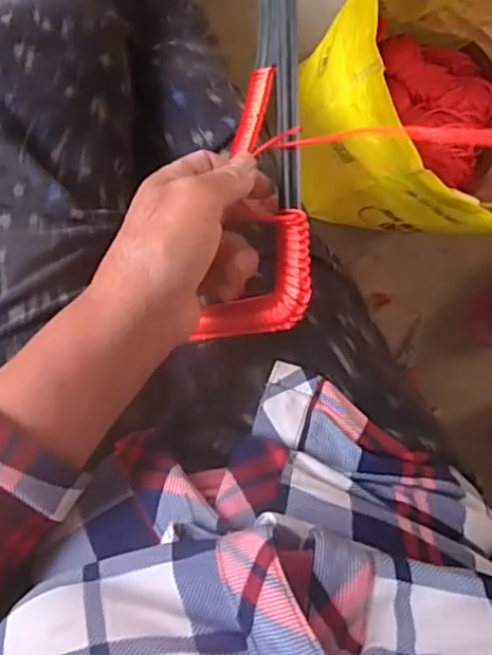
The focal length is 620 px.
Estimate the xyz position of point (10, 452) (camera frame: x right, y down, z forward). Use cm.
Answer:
(-10.8, 5.6, 28.3)

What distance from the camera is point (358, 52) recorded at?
0.52 metres

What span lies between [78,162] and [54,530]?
22.1 cm

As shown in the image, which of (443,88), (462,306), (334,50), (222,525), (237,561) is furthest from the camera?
(462,306)

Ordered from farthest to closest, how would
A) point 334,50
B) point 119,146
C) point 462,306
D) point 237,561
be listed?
point 462,306
point 334,50
point 119,146
point 237,561

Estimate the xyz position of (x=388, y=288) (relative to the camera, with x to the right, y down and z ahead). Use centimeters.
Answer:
(16.7, -5.0, 76.1)

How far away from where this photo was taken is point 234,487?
33.5cm

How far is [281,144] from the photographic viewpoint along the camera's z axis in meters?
0.37

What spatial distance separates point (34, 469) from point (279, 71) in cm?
27.3

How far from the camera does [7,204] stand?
36.2cm

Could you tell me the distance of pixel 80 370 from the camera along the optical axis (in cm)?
29.3

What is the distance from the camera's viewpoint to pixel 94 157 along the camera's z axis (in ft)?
1.30

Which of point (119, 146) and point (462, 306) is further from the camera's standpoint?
point (462, 306)

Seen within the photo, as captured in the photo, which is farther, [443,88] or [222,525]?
[443,88]

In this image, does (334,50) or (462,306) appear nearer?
(334,50)

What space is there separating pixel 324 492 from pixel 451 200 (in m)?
0.29

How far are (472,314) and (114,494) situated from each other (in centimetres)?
55.8

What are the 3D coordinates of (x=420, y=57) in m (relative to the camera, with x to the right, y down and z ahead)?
(0.197, -0.309, 0.696)

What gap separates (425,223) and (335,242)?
15.7 cm

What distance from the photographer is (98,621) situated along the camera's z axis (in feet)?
0.86

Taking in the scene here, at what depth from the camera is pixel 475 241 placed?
78.0 centimetres

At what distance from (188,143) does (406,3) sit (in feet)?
1.16

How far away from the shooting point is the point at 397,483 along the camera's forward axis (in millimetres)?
375
